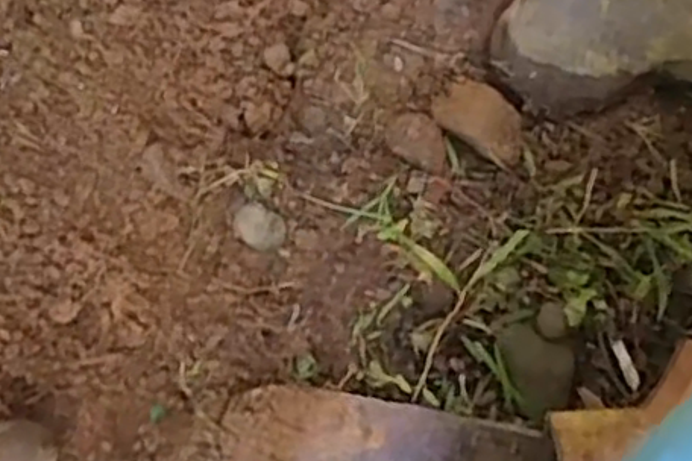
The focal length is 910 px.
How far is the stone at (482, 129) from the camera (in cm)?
50.1
